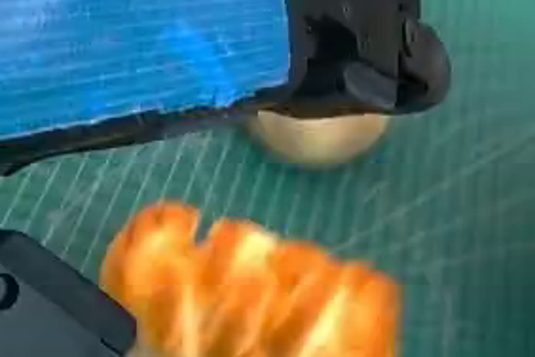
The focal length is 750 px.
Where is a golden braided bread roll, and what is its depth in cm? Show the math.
Pixel: (251, 314)
Opposite edges: (101, 268), (396, 355)
Size in the image = √((396 - 101)² + (355 - 268)²) = 308 px
Real size ≈ 10.3 cm
Distance = focal length · real size / size in the image = 750 · 10.3 / 308 = 25.1 cm
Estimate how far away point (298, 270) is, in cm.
25.1
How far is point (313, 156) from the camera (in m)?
0.329
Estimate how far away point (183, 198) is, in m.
0.320
